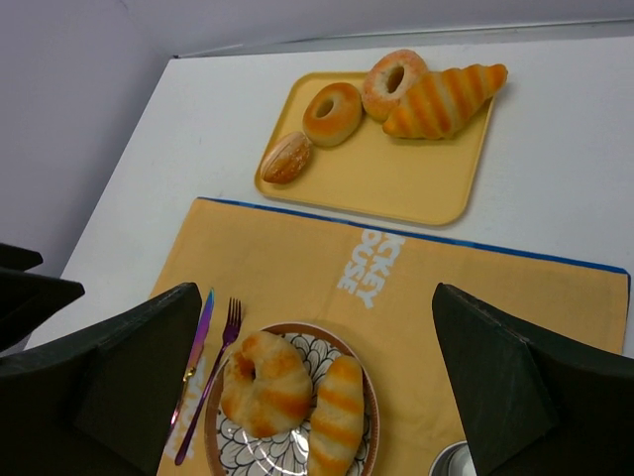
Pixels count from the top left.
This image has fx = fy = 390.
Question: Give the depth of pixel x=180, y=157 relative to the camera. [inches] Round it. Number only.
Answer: 27

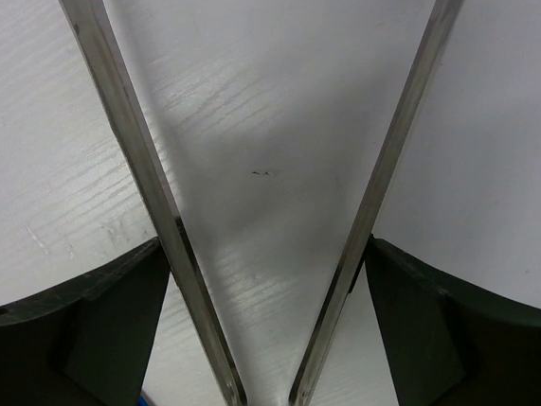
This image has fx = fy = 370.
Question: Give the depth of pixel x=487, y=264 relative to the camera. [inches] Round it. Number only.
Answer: 6

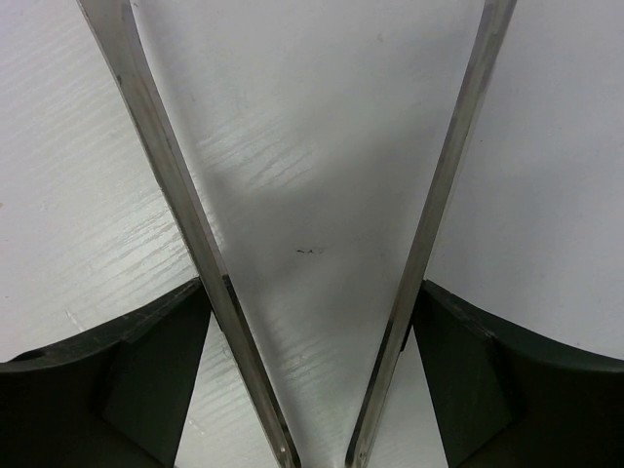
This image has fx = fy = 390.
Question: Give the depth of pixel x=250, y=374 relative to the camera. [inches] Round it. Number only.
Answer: 6

